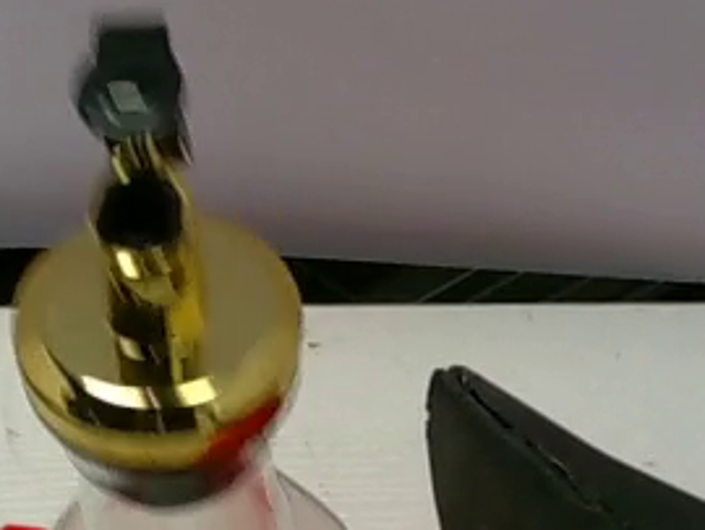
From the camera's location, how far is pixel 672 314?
0.475 metres

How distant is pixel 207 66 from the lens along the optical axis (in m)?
0.404

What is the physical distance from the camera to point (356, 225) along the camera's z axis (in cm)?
48.2

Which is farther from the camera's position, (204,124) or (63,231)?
(63,231)

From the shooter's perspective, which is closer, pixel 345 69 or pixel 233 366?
pixel 233 366

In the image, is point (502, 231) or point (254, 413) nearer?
point (254, 413)

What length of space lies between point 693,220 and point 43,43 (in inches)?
11.42

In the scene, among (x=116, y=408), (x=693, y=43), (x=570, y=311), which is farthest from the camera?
(x=570, y=311)

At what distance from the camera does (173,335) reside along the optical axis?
0.111m

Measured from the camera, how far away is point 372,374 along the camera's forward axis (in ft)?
1.437

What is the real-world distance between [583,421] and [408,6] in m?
0.181

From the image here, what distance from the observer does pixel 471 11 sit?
388mm

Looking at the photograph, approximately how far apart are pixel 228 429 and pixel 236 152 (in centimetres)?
33.8

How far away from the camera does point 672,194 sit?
463 mm

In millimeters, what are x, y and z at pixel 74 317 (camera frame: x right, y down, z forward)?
(-32, 6, 115)

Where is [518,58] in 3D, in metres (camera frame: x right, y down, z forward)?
(0.062, -0.079, 0.406)

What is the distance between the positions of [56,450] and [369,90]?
0.192 m

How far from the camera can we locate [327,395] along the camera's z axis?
42.9 centimetres

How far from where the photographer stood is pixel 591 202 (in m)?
0.468

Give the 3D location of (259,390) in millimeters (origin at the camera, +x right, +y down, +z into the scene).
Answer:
(-11, 14, 116)

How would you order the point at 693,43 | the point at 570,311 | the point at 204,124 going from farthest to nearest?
the point at 570,311 > the point at 204,124 > the point at 693,43

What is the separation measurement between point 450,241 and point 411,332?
57 millimetres

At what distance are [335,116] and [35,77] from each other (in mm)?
124
